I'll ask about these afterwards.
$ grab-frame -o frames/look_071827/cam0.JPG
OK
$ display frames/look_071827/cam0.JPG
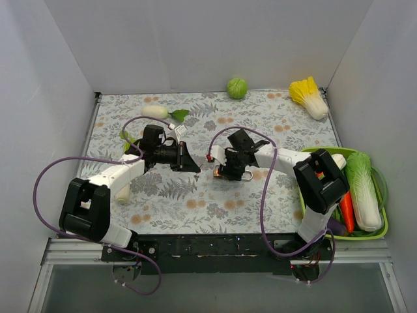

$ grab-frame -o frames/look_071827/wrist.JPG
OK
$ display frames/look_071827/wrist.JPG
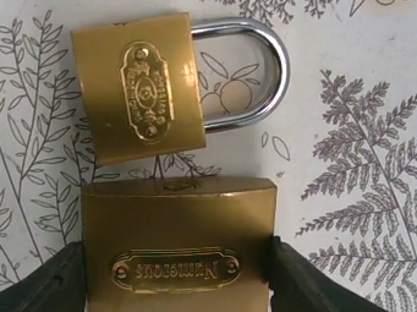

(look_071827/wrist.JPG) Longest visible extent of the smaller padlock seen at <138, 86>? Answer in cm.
I make the smaller padlock seen at <138, 86> about 5.8 cm.
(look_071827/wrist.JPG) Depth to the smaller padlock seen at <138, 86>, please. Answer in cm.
Roughly 12.5 cm.
